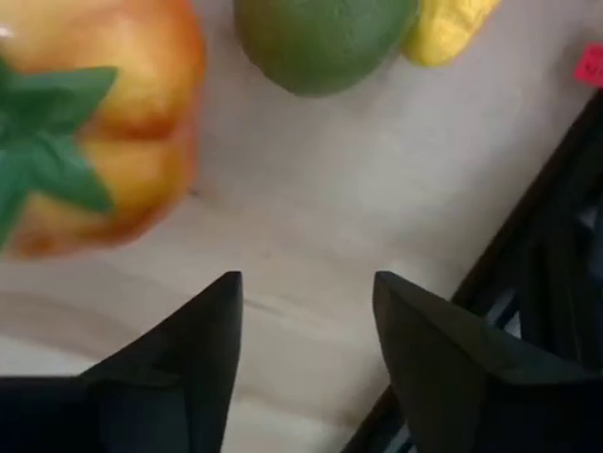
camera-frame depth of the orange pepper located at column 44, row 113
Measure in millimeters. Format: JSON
{"answer_mm": 73}

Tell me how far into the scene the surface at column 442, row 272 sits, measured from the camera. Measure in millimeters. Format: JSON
{"answer_mm": 185}

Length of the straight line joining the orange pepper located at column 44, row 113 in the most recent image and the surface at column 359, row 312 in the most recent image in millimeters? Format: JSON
{"answer_mm": 146}

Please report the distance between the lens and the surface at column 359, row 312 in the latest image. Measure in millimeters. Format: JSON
{"answer_mm": 184}

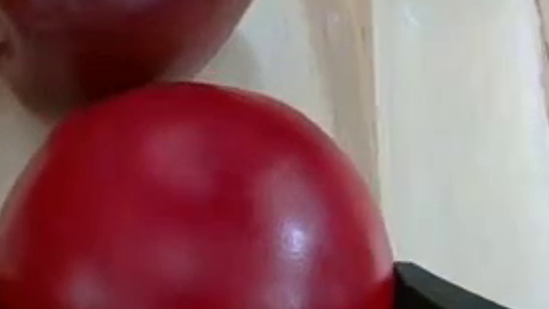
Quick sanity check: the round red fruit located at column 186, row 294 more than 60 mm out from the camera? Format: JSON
{"answer": true}

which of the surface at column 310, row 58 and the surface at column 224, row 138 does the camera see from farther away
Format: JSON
{"answer": "surface at column 310, row 58"}

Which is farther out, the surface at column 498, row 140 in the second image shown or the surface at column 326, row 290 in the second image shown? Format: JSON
{"answer": "surface at column 498, row 140 in the second image shown"}

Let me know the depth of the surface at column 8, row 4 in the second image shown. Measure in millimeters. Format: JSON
{"answer_mm": 118}

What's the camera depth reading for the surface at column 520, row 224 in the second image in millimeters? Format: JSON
{"answer_mm": 166}

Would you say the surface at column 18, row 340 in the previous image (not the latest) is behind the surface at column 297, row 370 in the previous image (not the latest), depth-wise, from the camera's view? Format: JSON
{"answer": false}

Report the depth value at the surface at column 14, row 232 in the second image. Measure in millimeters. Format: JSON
{"answer_mm": 90}

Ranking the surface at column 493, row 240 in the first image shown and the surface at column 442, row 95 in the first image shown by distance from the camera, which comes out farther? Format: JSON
{"answer": "surface at column 493, row 240 in the first image shown"}

